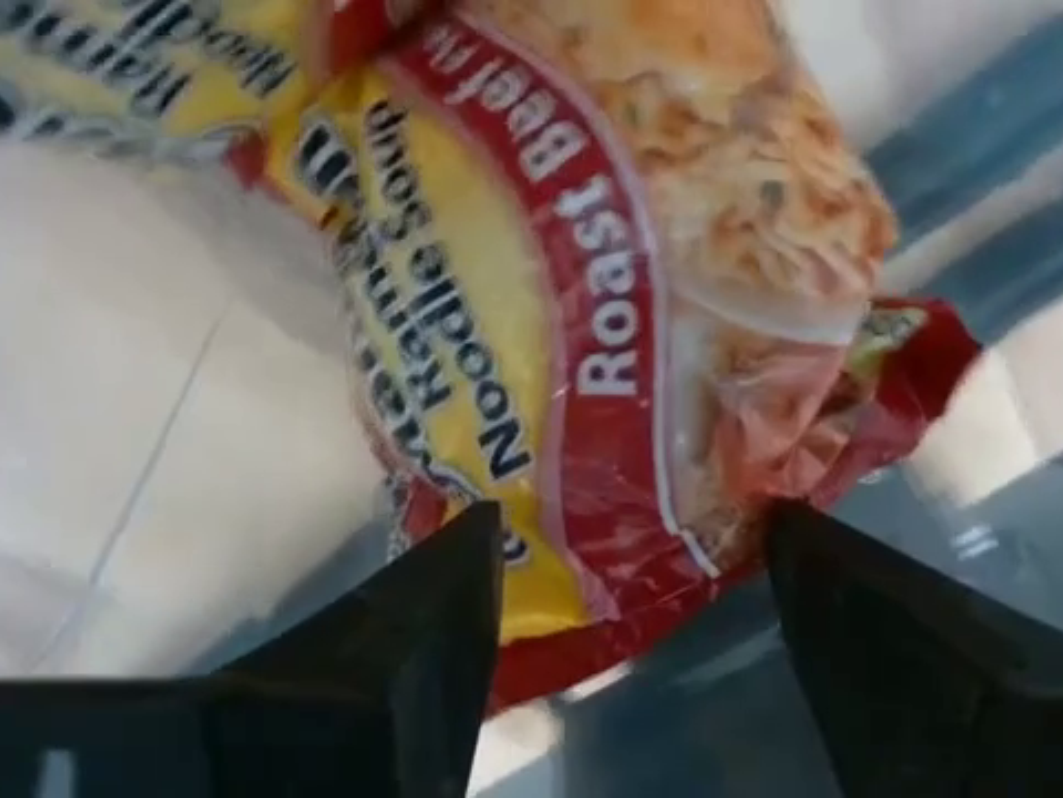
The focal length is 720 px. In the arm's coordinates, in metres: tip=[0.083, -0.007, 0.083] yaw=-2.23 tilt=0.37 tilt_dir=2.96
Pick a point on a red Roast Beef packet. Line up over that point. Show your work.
Red Roast Beef packet: at (605, 333)
Going straight down, the gripper lands at: (548, 230)
Offset right in the image ≈ -0.005 m, ignoring height (the point only appears right of the landing spot because of the viewpoint)
Offset up in the image ≈ 0.030 m, ignoring height (the point only appears below the landing spot because of the viewpoint)
Image right, in the arm's axes = (cos(yaw), sin(yaw)) = (cos(-2.23), sin(-2.23)) = (-0.612, -0.790)
Image up, in the arm's axes = (-sin(yaw), cos(yaw)) = (0.790, -0.612)
Move = offset right * image right + offset up * image up = -0.005 * (-0.612, -0.790) + 0.030 * (0.790, -0.612) = (0.027, -0.014) m
Goal = tip + move = (0.083, -0.007) + (0.027, -0.014) = (0.110, -0.021) m
Length of the move = sqrt(0.027^2 + (-0.014)^2) = 0.030 m
Already lined up (within 0.02 m)? 0.030 >= 0.02, so no
